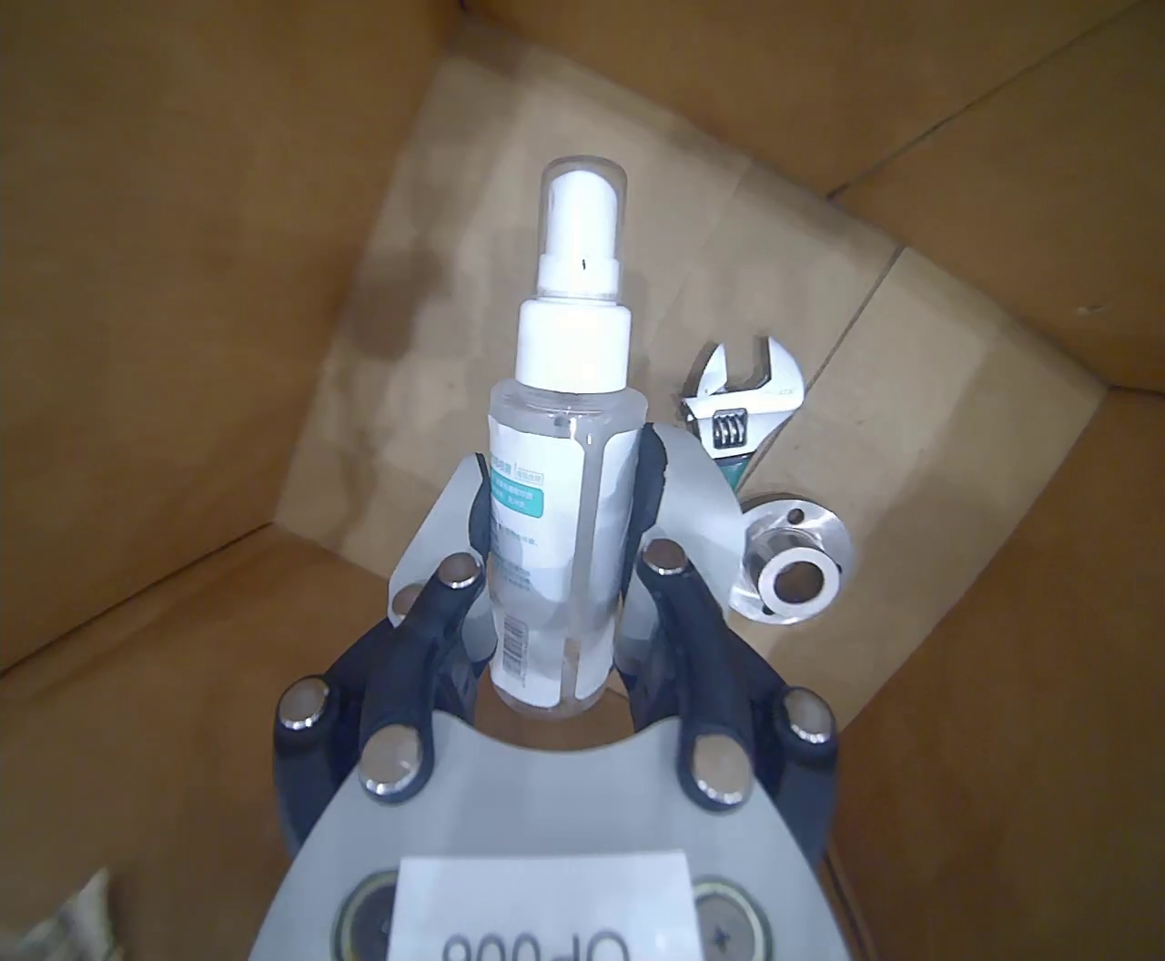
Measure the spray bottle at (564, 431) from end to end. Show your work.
Real span: about 14.3 cm
Edge pixels: (526, 712), (602, 160)
Span in the image = sqrt((602 - 526)^2 + (712 - 160)^2) = 557 px
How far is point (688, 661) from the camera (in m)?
0.07
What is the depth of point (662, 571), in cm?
8.3
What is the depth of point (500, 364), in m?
0.17
